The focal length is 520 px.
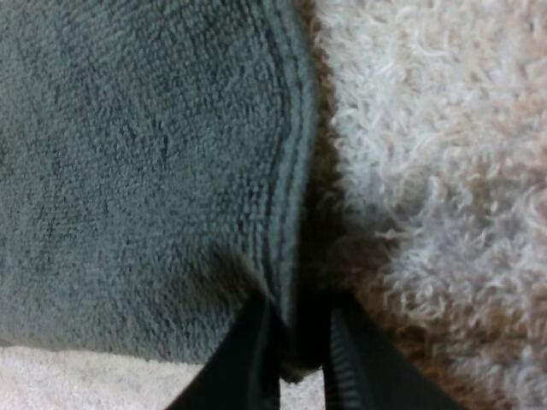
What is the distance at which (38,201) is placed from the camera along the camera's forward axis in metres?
0.178

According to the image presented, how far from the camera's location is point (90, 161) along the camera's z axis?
0.520ft

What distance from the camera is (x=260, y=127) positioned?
0.376 feet

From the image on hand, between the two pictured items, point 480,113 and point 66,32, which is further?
point 66,32

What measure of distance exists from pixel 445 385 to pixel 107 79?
114mm

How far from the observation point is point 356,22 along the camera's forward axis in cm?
10.4

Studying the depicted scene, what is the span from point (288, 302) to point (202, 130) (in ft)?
0.160

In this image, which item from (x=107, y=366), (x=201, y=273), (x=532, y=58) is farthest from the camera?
(x=107, y=366)

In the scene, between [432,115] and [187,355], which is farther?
[187,355]

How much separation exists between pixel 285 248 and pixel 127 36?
2.71 inches

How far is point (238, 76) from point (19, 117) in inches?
3.66

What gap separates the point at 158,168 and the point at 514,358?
0.096m

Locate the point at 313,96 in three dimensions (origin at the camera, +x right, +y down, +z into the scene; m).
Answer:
(0.007, -0.024, 0.105)

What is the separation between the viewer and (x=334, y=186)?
0.109 m

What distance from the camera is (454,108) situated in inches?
3.79

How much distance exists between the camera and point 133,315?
5.76 inches

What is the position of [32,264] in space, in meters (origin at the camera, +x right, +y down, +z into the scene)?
(-0.086, 0.018, 0.183)

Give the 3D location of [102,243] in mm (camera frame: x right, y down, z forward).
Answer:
(-53, 9, 157)

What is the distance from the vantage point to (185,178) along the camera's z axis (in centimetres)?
13.3

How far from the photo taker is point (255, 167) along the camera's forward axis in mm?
116

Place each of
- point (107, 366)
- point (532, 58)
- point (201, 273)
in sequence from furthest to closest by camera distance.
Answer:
point (107, 366), point (201, 273), point (532, 58)

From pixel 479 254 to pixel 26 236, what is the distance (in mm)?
152

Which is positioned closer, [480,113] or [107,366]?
[480,113]
